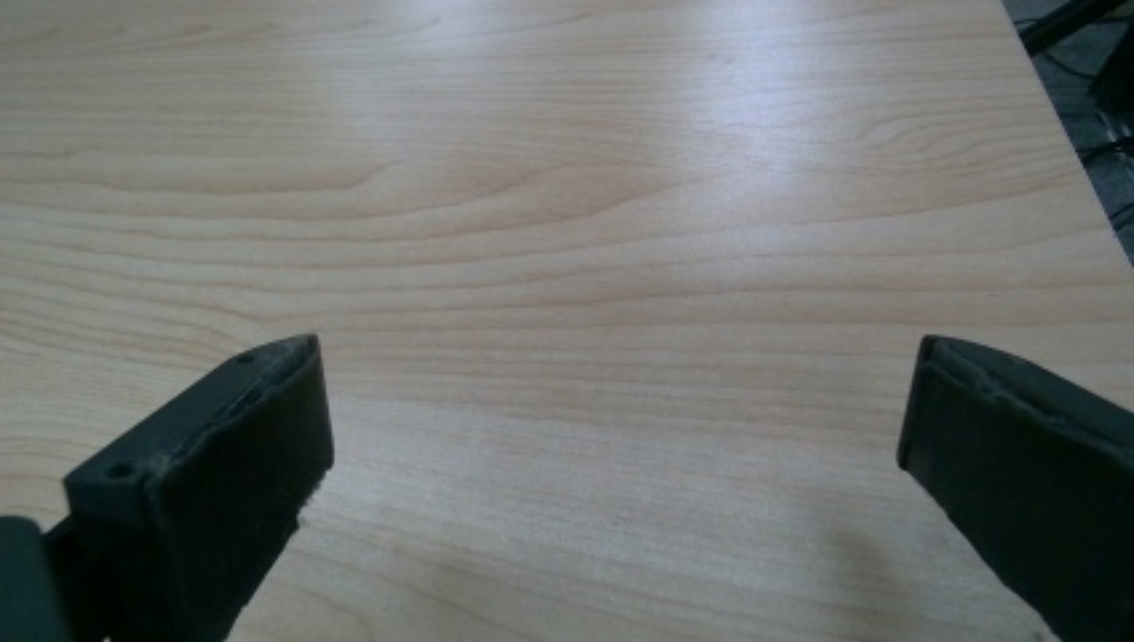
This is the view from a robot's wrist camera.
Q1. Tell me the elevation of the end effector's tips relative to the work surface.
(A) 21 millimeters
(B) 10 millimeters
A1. A

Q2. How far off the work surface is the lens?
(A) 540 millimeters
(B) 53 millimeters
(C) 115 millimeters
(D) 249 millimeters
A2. C

